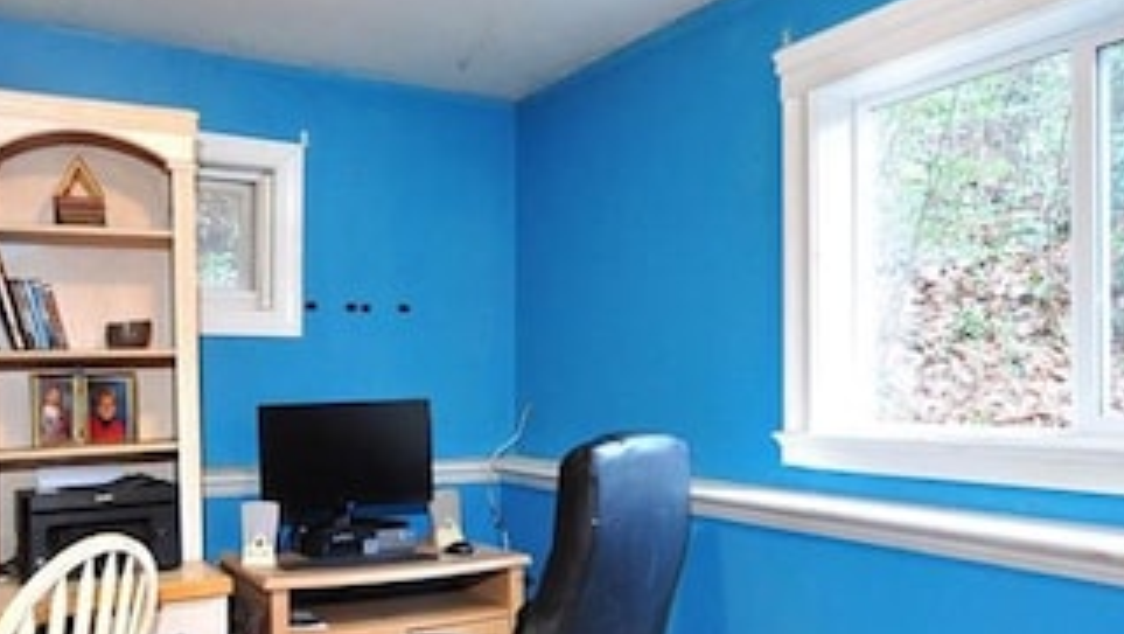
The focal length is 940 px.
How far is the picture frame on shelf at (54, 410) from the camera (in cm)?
258.8
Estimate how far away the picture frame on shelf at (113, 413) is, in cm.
262.3
